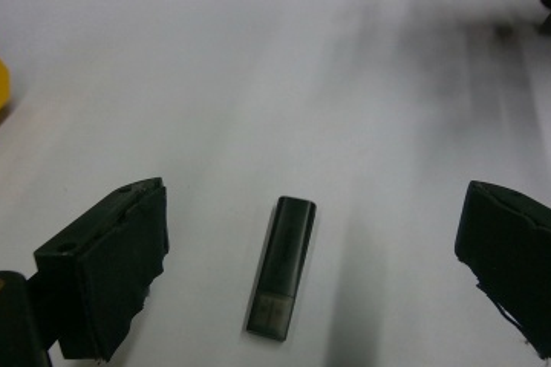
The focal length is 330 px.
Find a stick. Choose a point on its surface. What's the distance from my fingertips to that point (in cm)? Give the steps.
Where the fingertips would meet: at (309, 205), depth ~ 11.4 cm
Stick: at (282, 266), depth ~ 13.8 cm
Ahead = object depth - fingertip depth = 13.8 - 11.4 = 2.4 cm
Right of the fingertips ~ -0.9 cm
Down from the fingertips ~ 2.7 cm
Total distance = sqrt(ahead**2 + right**2 + down**2) = sqrt(2.4**2 + (-0.9)**2 + 2.7**2) = 3.7 cm
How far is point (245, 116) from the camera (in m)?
0.20
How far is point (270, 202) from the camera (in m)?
0.17
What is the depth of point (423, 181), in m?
0.17
